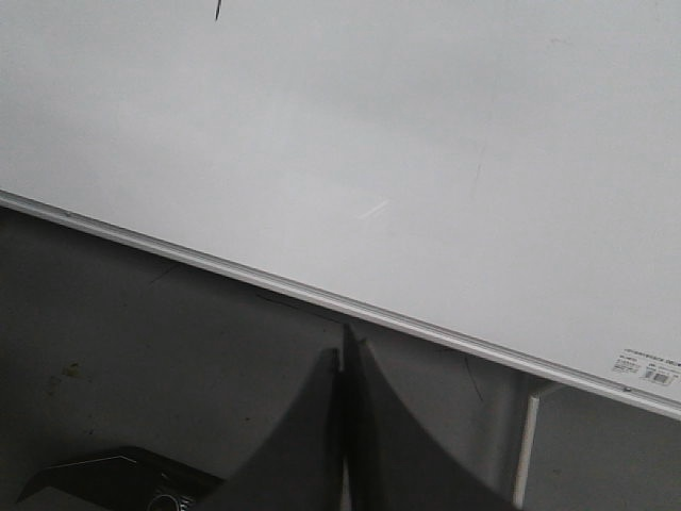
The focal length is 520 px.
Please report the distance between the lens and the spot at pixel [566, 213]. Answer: 37.1 centimeters
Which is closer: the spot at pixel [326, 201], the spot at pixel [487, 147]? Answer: The spot at pixel [487, 147]
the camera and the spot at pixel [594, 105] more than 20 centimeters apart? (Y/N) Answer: Y
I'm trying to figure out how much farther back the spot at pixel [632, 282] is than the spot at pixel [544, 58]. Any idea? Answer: 5.9 centimeters
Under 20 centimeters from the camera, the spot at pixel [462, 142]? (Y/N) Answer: N
